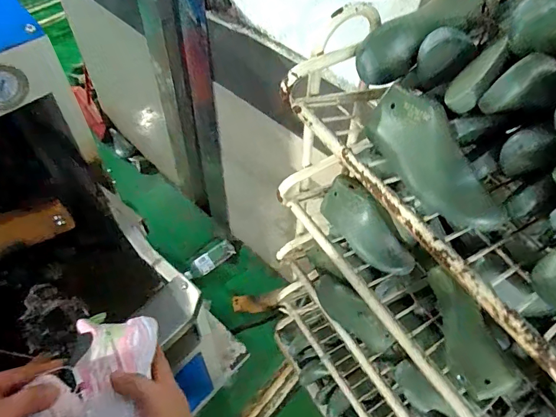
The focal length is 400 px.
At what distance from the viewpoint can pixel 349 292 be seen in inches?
31.34

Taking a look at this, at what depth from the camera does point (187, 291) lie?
0.741 meters

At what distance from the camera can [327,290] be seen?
797 mm

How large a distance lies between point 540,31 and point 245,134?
1.182m

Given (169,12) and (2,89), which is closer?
(2,89)

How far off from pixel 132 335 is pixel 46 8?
2522 millimetres

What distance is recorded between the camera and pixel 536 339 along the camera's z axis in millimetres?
337

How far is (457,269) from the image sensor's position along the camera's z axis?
0.382 m

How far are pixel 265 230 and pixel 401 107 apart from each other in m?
1.420

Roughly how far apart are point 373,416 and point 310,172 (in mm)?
589

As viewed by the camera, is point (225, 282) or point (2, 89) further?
point (225, 282)

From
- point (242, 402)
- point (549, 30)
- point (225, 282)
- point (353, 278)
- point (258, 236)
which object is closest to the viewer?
point (549, 30)

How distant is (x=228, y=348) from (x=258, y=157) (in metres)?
0.686

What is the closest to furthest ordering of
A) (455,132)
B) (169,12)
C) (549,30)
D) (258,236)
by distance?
1. (549,30)
2. (455,132)
3. (169,12)
4. (258,236)

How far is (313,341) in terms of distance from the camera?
0.992 m

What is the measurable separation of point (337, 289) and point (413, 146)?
0.425 meters

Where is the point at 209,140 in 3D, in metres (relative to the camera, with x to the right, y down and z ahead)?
(-0.280, -0.277, 1.660)

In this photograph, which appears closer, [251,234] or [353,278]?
[353,278]

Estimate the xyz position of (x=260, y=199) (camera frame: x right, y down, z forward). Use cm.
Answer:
(-7.3, -3.7, 172.4)

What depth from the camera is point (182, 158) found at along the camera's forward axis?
6.052 feet

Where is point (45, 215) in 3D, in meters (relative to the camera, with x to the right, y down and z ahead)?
(-0.352, 0.010, 0.628)

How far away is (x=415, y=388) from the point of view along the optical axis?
705 mm

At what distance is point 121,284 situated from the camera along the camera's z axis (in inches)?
41.31
